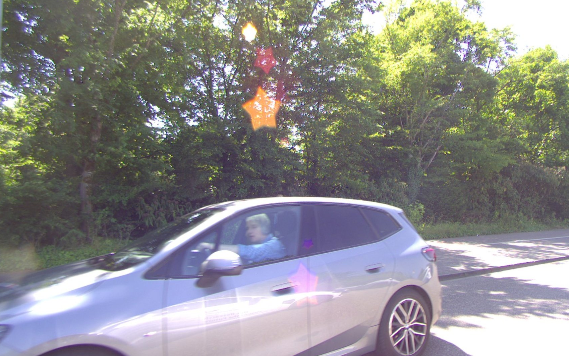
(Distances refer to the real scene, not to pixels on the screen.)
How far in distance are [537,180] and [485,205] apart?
541 centimetres

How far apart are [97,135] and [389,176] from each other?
475 inches

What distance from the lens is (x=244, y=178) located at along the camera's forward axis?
10.5 meters

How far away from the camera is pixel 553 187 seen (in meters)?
20.4

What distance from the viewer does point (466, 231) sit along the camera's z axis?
46.8 ft

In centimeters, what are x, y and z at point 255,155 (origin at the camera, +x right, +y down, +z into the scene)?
(-104, -79, 1201)

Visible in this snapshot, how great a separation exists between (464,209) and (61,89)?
57.5 feet

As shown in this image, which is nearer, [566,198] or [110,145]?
[110,145]

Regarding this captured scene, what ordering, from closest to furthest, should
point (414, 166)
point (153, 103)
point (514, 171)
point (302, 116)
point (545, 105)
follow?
point (153, 103)
point (302, 116)
point (414, 166)
point (514, 171)
point (545, 105)

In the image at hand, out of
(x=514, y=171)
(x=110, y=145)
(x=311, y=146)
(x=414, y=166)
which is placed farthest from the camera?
(x=514, y=171)

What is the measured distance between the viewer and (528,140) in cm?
2116

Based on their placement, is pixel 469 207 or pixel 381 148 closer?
pixel 381 148

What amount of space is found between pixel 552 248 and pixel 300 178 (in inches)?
345

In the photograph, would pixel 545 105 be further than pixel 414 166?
Yes

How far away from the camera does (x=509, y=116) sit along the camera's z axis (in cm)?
2258

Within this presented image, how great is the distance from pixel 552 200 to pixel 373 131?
54.2 ft

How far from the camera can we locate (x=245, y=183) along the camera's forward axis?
10.5 meters

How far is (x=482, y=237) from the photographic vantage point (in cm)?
1263

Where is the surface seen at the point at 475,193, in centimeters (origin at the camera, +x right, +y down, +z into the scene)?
(1039, 82, 1763)

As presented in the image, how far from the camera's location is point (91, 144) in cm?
891

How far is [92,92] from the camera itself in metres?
9.14

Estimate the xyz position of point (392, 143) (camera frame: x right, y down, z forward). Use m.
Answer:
(5.08, -1.56, 15.40)

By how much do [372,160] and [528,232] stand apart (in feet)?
24.8
